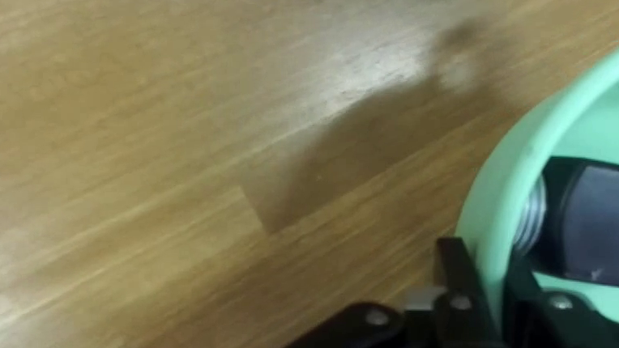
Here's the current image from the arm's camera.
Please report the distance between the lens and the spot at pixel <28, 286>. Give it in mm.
178 mm
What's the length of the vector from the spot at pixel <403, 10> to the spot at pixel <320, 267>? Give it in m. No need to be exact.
0.10 m
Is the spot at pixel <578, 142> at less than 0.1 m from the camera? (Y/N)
N
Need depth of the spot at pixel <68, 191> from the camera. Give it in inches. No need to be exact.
7 in
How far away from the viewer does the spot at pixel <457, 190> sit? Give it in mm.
221 mm
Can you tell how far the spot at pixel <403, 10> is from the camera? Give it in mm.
212 mm
